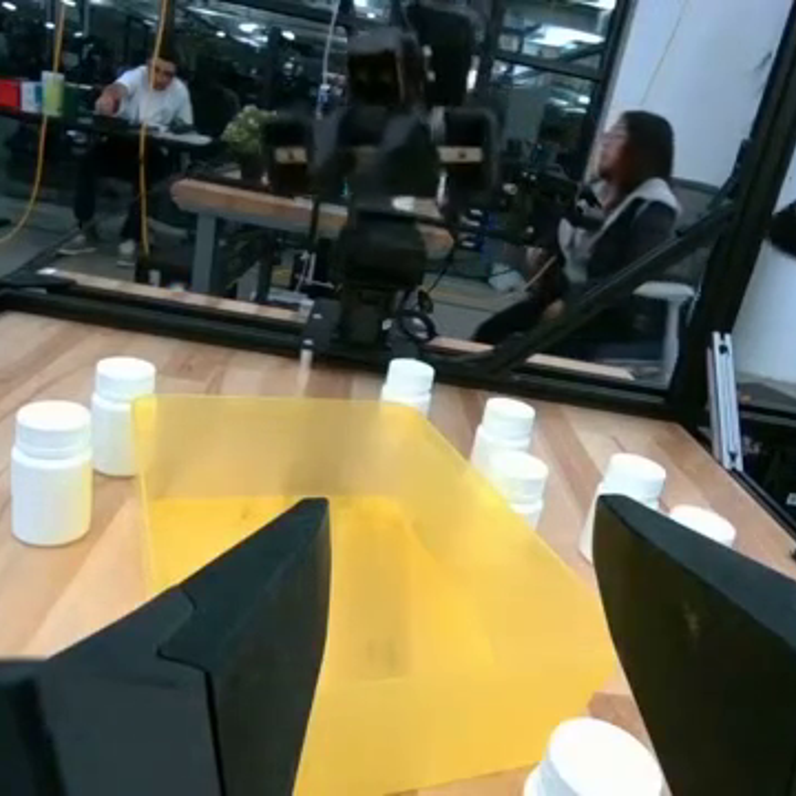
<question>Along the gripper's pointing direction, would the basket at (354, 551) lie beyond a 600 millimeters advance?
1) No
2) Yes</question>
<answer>1)</answer>
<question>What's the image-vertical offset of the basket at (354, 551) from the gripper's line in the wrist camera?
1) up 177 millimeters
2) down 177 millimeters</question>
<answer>2)</answer>
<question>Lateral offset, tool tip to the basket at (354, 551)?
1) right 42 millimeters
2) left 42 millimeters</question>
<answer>2)</answer>
